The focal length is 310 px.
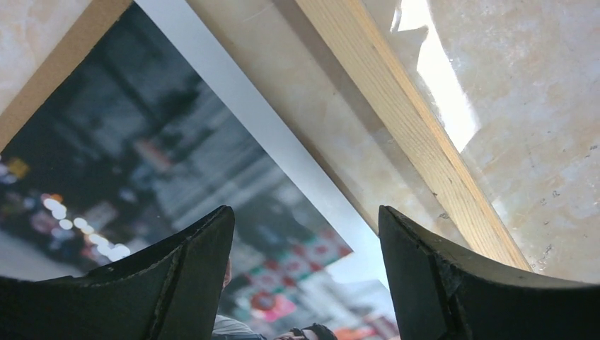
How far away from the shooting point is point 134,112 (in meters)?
0.153

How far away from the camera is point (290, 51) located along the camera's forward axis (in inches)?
5.40

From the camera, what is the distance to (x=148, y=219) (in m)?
0.180

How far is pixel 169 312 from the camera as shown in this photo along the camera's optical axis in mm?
80

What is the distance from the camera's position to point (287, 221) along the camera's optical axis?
0.175 meters

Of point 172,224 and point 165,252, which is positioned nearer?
point 165,252

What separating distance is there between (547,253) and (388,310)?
10.2cm

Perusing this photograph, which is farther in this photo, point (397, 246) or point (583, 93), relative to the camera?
point (583, 93)

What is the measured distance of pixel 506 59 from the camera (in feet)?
0.440

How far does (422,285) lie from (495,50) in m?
0.108

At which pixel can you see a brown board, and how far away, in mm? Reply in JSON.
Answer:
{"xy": [56, 67], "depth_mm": 146}

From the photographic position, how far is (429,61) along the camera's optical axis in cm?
13.6

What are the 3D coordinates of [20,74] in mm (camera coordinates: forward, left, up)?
(148, 139, 47)

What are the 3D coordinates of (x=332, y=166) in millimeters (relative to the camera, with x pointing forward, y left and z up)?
(162, -15, 2)

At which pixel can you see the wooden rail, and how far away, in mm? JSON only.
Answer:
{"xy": [410, 127], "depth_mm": 150}

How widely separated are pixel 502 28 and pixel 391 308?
0.171 metres

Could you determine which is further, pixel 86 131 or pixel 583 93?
pixel 86 131

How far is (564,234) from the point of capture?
0.173 metres

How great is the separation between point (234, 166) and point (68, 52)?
9.3 cm
